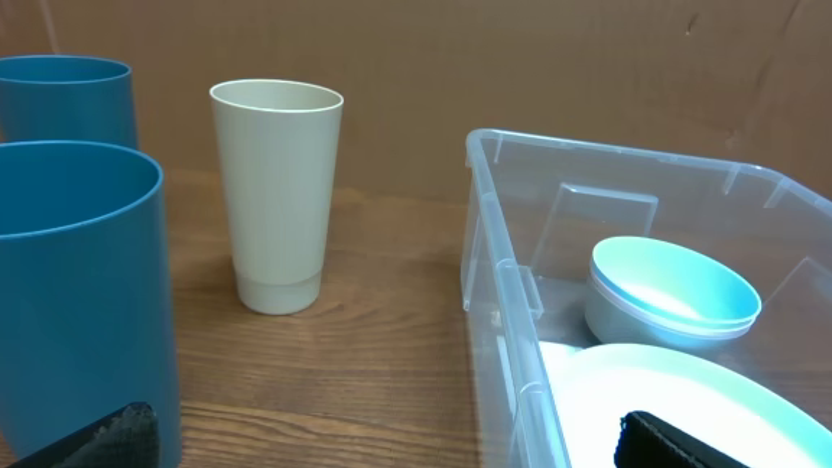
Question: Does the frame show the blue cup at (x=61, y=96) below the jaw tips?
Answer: No

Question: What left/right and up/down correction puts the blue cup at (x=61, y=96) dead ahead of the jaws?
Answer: 21 centimeters to the left / 4 centimeters up

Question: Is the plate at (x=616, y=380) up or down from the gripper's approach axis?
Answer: Down

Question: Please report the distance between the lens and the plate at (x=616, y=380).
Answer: Roughly 32 centimeters

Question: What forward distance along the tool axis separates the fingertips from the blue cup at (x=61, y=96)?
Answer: Roughly 24 centimeters

